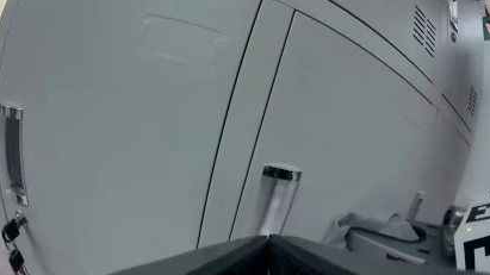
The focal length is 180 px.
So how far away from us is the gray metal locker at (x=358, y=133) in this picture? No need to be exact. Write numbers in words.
nineteen centimetres
